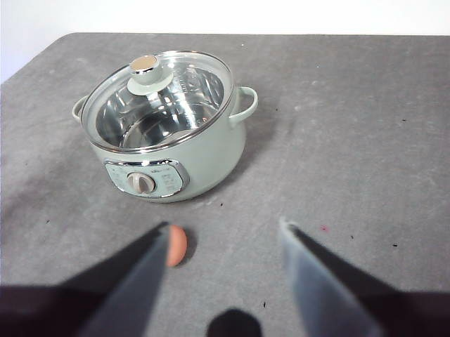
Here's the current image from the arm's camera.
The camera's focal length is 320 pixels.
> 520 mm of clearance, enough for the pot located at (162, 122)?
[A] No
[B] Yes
[B]
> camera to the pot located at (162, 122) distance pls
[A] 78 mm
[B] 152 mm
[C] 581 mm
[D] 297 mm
[C]
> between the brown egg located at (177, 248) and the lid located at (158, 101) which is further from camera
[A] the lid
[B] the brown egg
[A]
